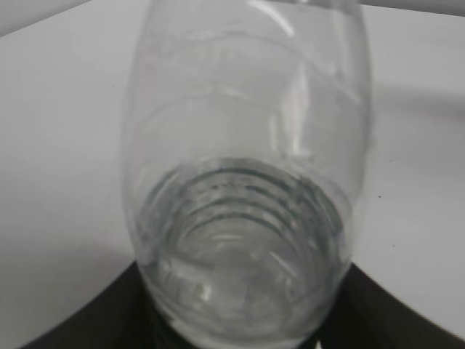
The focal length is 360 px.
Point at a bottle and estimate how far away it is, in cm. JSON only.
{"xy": [245, 127], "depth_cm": 31.2}
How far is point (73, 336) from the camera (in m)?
0.070
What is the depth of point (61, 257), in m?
0.194
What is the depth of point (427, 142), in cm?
27.9
